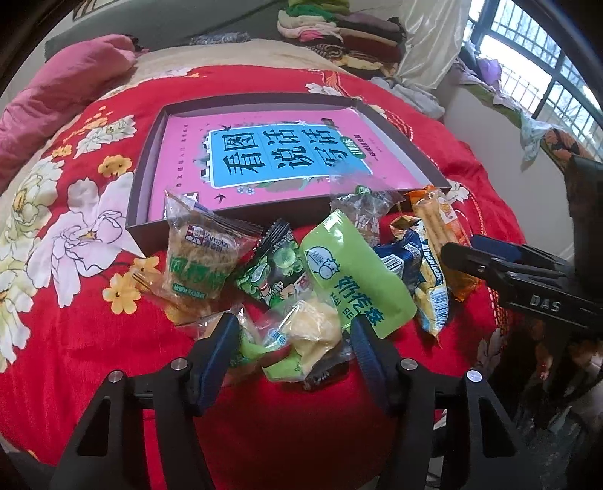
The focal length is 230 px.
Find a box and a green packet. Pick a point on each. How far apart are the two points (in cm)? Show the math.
Box: pixel (254, 157), depth ≈ 22.1 cm
Green packet: pixel (344, 264), depth ≈ 11.7 cm
Gap across the image ≈ 12.6 cm
Depth gap = 22.1 - 11.7 = 10.4 cm
Distance = sqrt(gap across the image^2 + depth gap^2) = sqrt(12.6^2 + 10.4^2) = 16.3 cm
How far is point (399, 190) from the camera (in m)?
0.177
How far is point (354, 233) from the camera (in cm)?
11.9
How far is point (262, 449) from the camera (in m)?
0.101
